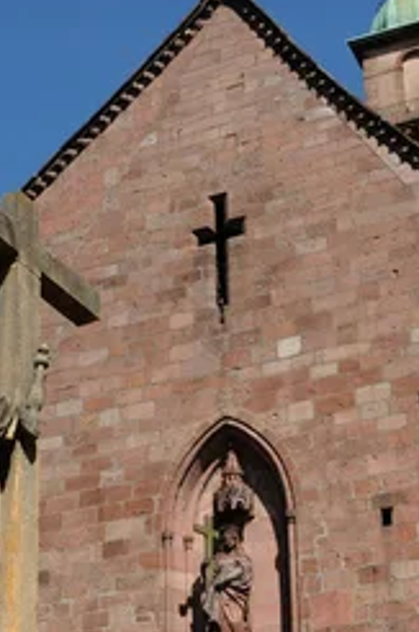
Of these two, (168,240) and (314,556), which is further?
(168,240)

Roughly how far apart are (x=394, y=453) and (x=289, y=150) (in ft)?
12.2

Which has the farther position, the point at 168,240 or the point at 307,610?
the point at 168,240

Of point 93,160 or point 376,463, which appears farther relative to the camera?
point 93,160

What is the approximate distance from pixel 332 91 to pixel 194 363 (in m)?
3.18

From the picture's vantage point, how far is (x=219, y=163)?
52.4ft

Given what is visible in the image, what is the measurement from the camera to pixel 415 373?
13669 millimetres

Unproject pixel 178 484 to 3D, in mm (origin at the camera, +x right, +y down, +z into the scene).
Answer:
(-293, 1599, 14396)

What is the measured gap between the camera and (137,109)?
1684 centimetres

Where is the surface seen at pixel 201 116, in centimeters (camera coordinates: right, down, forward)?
(-8, -213, 1638)

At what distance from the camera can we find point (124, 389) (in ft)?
49.6

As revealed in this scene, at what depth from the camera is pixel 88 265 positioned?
52.6 ft

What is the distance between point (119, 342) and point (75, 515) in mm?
1826

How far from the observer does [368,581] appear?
13.0 m

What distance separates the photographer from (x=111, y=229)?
53.0 ft

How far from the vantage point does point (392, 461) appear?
13.4m

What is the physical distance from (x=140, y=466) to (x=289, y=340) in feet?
6.18

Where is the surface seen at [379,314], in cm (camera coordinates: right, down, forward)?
(157, -1, 1414)

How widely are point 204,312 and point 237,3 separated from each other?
12.6 feet

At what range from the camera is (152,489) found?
1444cm

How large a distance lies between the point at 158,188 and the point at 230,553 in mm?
4328
